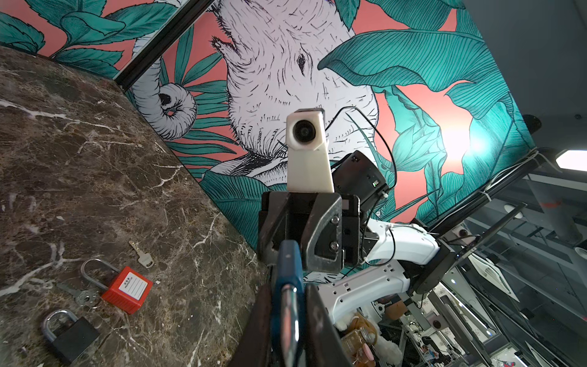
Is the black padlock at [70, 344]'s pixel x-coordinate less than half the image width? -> yes
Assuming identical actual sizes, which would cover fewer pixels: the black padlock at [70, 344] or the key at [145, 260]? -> the key
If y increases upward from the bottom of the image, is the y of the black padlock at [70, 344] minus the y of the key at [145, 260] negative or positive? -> negative
